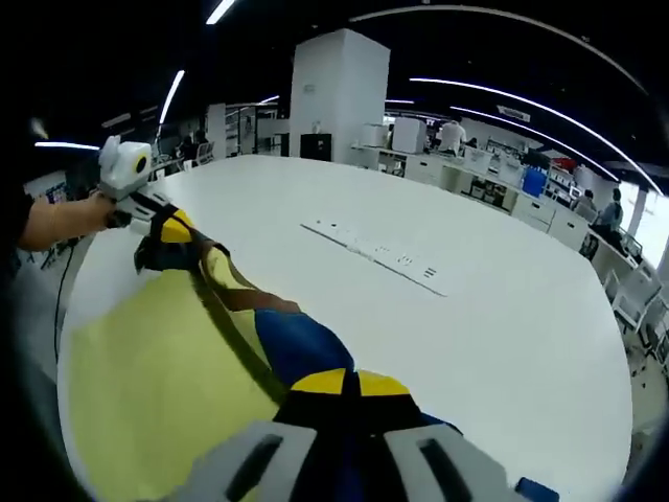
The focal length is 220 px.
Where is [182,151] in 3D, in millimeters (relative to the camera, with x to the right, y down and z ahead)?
(-3597, -2563, 3360)

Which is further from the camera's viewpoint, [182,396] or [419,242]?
[419,242]

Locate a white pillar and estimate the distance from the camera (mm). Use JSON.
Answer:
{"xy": [335, 99], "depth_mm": 2124}

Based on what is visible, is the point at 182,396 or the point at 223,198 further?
the point at 223,198

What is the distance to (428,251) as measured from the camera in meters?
0.360

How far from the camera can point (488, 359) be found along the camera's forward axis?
185 millimetres

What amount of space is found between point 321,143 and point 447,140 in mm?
2613

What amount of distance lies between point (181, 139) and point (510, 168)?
674.1 centimetres

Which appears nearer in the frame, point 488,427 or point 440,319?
point 488,427

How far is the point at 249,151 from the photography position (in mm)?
5448

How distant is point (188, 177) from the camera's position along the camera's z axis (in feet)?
3.153

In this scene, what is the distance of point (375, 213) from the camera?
0.485 metres

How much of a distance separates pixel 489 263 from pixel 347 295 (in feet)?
0.918

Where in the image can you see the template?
(146,387)

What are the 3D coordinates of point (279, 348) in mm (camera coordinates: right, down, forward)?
(-44, 55, 137)

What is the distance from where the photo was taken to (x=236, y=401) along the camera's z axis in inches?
5.52

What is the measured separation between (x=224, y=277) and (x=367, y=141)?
2541 mm

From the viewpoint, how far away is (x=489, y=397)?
0.485 feet

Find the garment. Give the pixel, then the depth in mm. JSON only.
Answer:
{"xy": [293, 345], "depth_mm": 136}

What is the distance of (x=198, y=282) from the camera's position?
0.253 meters
